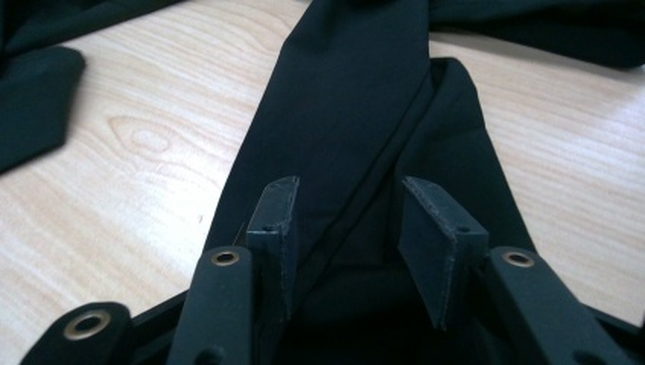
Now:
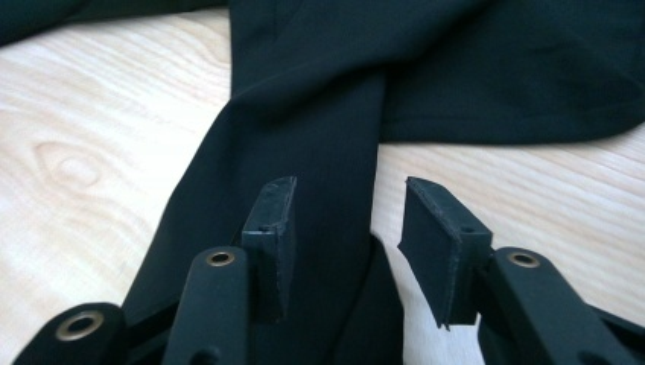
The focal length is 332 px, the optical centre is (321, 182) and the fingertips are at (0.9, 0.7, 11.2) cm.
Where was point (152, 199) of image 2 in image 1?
[220, 162]
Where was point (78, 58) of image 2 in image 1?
[137, 47]
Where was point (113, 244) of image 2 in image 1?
[188, 199]
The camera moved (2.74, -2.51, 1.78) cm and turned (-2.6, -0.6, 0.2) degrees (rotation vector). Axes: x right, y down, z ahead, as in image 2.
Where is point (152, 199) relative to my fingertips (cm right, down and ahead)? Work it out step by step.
In image 1: (220, 162)
Lens distortion: small
With the camera's turn undone = (220, 162) rotated by (2.6, 0.6, -0.2) degrees = (223, 147)
Disparity in x = 223 - 152 = 71 px
Pixels from centre = 223 - 321 = -98 px
Depth = (focal length * move right - pixels from centre * move ahead) / disparity = (332 * 2.74 - (-98) * 1.78) / 71 = (909.68 - (-174.44)) / 71 = 1084.12 / 71 = 15.3 cm
Right of the camera = (x - centre x) * depth / focal length = (152 - 321) * 15.3 / 332 = -7.8 cm
Down from the camera = (y - centre y) * depth / focal length = (199 - 182) * 15.3 / 332 = 0.8 cm
From the fingertips = (right, down, depth) - fingertips = (-7.8, 0.8, 15.3) - (0.9, 0.7, 11.2) = (-8.7, 0.1, 4.1) cm
Between the fingers? no
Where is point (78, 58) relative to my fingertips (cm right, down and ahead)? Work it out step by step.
In image 1: (137, 47)
Lens distortion: small
With the camera's turn undone = (137, 47) rotated by (2.6, 0.6, -0.2) degrees = (137, 31)
Disparity in x = 137 - 78 = 59 px
Pixels from centre = 137 - 321 = -184 px
Depth = (focal length * move right - pixels from centre * move ahead) / disparity = (332 * 2.74 - (-184) * 1.78) / 59 = (909.68 - (-327.52)) / 59 = 1237.2 / 59 = 21.0 cm
Right of the camera: about -15.6 cm
Down from the camera: about -7.9 cm
From the fingertips = (right, down, depth) - fingertips = (-15.6, -7.9, 21.0) - (0.9, 0.7, 11.2) = (-16.5, -8.6, 9.8) cm
Between the fingers? no
